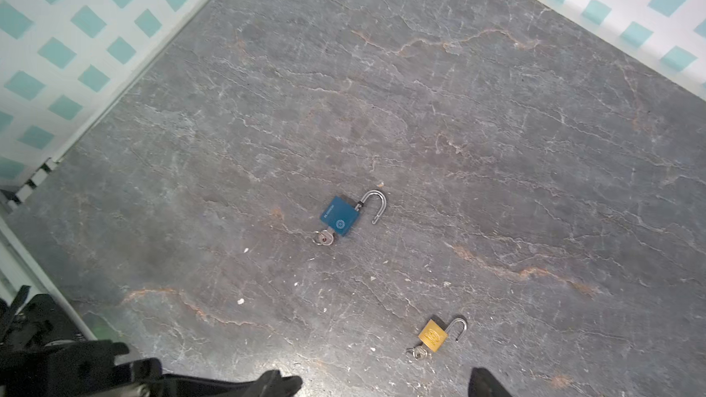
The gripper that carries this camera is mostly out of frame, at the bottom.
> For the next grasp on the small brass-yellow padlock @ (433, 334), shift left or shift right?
right
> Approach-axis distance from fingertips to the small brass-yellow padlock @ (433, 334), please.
~17.0 cm
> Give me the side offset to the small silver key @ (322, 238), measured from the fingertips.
6.4 cm left
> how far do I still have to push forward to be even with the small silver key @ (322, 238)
~24.7 cm
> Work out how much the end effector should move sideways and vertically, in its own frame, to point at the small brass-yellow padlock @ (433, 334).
6.7 cm right, 15.2 cm down
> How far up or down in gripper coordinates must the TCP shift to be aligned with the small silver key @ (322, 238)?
7.7 cm down
